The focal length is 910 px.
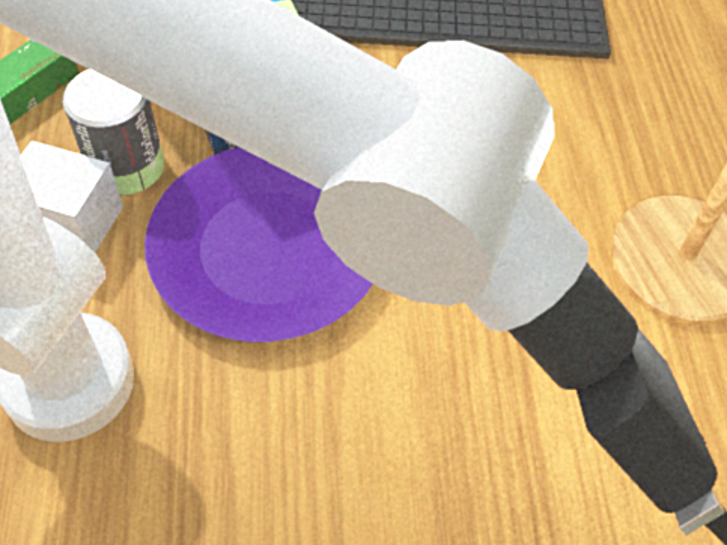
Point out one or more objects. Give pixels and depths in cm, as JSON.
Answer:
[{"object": "can", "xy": [115, 130], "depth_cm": 82.2}, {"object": "plate", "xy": [247, 252], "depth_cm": 87.0}, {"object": "keyboard", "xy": [443, 5], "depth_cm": 104.1}]

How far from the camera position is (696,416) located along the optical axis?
31.26 inches

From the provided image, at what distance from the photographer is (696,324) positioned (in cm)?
83.8

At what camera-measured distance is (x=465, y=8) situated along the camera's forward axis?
1.039m

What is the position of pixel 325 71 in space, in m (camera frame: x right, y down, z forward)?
(-0.015, -0.081, 0.363)

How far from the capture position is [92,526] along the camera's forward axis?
2.420 ft

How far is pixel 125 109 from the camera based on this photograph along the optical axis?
0.821 m

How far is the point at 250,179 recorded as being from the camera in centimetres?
90.9

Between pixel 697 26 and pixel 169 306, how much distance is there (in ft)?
2.301

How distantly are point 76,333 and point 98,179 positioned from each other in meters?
0.180

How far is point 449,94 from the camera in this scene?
0.374 metres

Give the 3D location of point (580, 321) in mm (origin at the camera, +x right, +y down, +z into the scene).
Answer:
(96, 22, 402)

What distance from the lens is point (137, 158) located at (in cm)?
86.6
